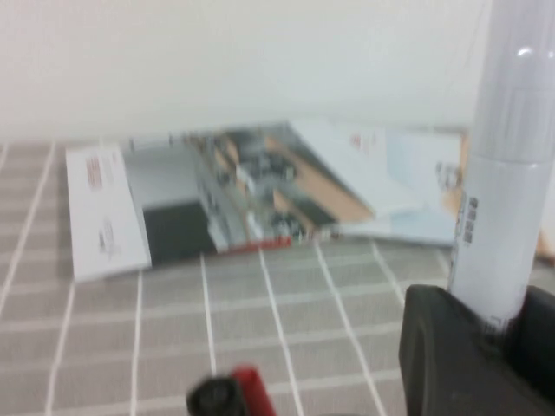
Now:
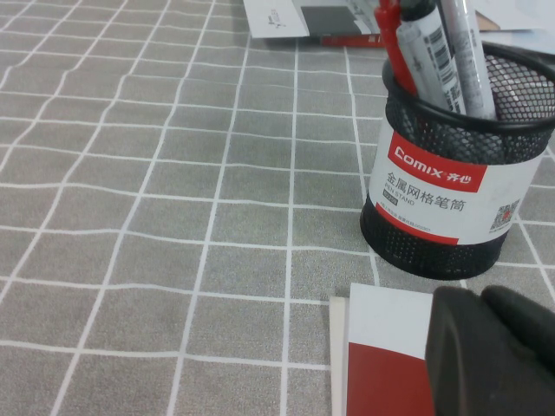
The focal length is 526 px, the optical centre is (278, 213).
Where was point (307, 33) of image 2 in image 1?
[149, 258]
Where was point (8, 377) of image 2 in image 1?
out of view
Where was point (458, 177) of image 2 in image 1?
out of view
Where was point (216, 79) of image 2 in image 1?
[25, 355]
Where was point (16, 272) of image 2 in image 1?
out of view
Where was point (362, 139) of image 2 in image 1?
out of view
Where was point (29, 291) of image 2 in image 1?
out of view
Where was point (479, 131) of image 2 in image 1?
out of view
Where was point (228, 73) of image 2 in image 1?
[43, 339]
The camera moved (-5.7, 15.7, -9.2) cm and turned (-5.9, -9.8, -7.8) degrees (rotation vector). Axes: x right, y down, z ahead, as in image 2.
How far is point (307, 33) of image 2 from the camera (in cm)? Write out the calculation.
Match in image 1: (149, 258)
Lens distortion: small
Corrected for the turn = (149, 258) rotated by (5.9, 9.8, 7.8) degrees = (240, 192)
Shift in y = 192 - 33 = 159 px
Pixels from centre = 192 - 213 = -21 px
Depth = (focal length * move down - pixels from centre * move ahead) / shift = (526 * 15.7 - (-21) * (-9.2)) / 159 = (8258.2 - 193.2) / 159 = 8065 / 159 = 50.7 cm
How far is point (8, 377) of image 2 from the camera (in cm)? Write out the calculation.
Match in image 1: out of view, so can't triangulate
Depth ~ 24.0 cm
